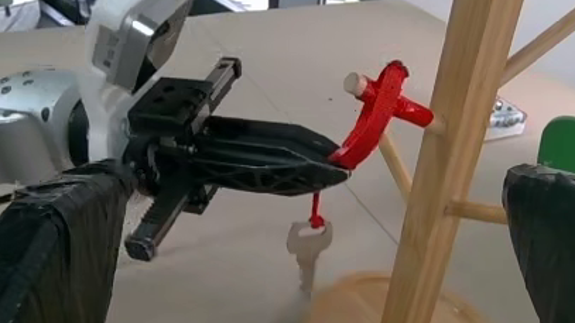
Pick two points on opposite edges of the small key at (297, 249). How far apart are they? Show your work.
Actual size ≈ 2.3 cm
Edges: (286, 245), (318, 258)
Size in the image = √((318 − 286)² + (258 − 245)²) = 35 px
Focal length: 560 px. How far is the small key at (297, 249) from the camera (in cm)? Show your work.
Depth = focal length × actual size ÷ size in the image = 560 × 2.3 ÷ 35 = 36.8 cm
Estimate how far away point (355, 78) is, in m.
0.22
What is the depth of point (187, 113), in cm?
25.3
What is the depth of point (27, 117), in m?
0.28
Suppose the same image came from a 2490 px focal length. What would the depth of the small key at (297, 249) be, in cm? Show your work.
Depth = focal length × actual size ÷ size in the image = 2490 × 2.3 ÷ 35 = 163.6 cm
